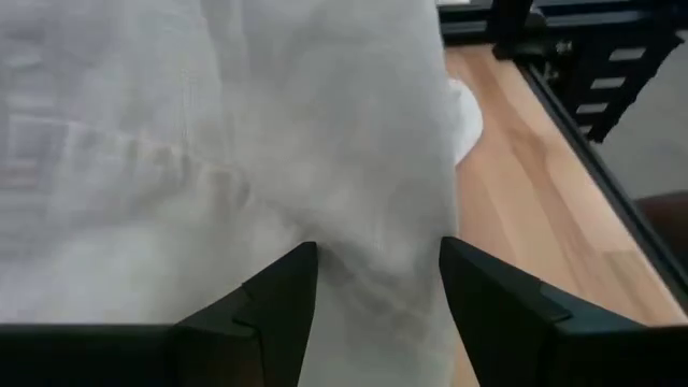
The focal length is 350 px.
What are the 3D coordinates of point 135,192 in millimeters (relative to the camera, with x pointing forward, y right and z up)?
(192, -117, 2)

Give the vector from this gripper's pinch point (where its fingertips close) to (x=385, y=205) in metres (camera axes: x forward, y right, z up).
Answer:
(0.024, 0.005, 0.016)

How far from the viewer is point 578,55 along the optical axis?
0.464 m

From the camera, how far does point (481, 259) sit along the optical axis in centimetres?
8.9

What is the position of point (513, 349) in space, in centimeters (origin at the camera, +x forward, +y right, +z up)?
(6.8, 3.3, -3.0)

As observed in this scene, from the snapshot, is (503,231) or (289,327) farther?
(503,231)

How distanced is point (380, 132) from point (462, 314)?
72 mm

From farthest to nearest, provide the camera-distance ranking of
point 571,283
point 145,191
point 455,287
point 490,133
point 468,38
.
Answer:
point 468,38
point 490,133
point 571,283
point 145,191
point 455,287

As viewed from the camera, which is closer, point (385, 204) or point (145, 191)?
point (385, 204)

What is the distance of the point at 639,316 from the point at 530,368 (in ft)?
0.793

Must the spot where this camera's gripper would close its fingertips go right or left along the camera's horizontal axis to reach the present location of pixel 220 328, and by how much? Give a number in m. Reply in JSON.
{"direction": "left", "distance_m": 0.031}

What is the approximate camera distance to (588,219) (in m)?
0.281

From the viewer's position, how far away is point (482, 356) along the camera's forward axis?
0.081m

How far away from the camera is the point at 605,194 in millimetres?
297

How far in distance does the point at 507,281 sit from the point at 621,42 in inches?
21.51

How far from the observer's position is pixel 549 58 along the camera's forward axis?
1.529 feet

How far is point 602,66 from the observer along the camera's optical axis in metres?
0.478

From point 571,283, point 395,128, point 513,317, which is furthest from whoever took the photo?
point 571,283

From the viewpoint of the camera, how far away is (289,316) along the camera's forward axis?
82 mm

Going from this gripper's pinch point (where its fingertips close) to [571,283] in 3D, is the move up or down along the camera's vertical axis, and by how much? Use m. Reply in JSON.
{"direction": "down", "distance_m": 0.043}

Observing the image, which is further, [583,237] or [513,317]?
[583,237]

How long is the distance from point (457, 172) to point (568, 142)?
0.120 meters

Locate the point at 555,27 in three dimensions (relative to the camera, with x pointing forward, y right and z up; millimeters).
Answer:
(436, 264, 214)

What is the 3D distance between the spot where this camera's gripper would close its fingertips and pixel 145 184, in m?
0.150

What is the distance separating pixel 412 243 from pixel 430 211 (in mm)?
14

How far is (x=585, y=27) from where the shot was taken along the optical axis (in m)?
0.438

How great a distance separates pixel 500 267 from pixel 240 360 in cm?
6.2
